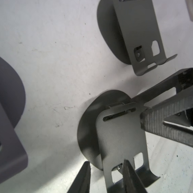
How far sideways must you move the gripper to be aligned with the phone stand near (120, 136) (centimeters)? right 1.8
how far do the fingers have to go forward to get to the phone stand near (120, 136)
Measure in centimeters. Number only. 2.4
